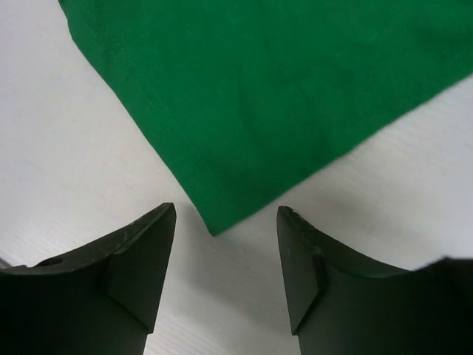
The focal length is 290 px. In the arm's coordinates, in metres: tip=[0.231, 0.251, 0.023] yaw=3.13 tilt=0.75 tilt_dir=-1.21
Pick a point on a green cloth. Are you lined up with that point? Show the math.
Green cloth: at (248, 92)
Where the gripper would land if lowered vertically: (231, 208)
Offset right in the image ≈ 0.009 m
Offset up in the image ≈ 0.061 m
Image right, in the arm's axes = (cos(yaw), sin(yaw)) = (cos(3.13), sin(3.13)) = (-1.000, 0.012)
Image up, in the arm's axes = (-sin(yaw), cos(yaw)) = (-0.012, -1.000)
Move = offset right * image right + offset up * image up = 0.009 * (-1.000, 0.012) + 0.061 * (-0.012, -1.000) = (-0.010, -0.061) m
Goal = tip + move = (0.231, 0.251) + (-0.010, -0.061) = (0.221, 0.190) m
Distance to move = sqrt((-0.010)^2 + (-0.061)^2) = 0.062 m
Lined up (within 0.02 m)? 0.062 >= 0.02, so no
